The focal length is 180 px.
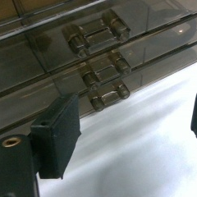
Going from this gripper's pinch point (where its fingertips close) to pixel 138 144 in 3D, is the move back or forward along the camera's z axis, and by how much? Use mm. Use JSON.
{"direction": "forward", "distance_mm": 42}

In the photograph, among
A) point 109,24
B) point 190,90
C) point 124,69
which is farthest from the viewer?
point 190,90

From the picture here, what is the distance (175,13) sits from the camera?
0.12 m

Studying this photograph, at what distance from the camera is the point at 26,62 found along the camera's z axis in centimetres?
10.2

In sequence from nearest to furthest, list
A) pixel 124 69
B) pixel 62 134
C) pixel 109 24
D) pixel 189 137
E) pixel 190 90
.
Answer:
pixel 62 134 → pixel 109 24 → pixel 124 69 → pixel 189 137 → pixel 190 90

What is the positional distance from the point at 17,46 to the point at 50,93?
4.4 cm

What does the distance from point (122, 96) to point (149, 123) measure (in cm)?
3.6

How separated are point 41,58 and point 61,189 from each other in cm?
10.4

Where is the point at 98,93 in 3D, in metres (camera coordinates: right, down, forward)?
(0.001, -0.004, 0.154)

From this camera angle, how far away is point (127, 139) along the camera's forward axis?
15.7 centimetres

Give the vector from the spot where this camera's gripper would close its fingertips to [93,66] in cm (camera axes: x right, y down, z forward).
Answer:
(-2.6, -3.0, 1.5)

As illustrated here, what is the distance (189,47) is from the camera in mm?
157

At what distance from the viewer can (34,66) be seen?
0.11 meters

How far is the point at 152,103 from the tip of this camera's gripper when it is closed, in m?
0.07

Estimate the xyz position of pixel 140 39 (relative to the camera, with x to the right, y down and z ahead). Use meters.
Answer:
(0.030, -0.042, 0.124)

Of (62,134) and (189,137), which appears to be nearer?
(62,134)

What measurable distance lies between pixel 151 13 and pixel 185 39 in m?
0.06

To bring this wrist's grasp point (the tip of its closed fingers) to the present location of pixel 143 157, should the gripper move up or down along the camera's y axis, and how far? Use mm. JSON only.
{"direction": "down", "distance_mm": 43}

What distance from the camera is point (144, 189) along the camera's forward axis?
13.6cm

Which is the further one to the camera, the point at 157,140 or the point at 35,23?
the point at 157,140

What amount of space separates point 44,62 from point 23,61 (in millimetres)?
11

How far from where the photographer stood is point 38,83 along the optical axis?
4.64 inches

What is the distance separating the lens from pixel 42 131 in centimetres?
7.2

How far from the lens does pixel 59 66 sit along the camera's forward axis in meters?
0.11

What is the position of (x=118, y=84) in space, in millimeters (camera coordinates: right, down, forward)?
(18, -12, 155)

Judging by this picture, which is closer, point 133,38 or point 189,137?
point 133,38
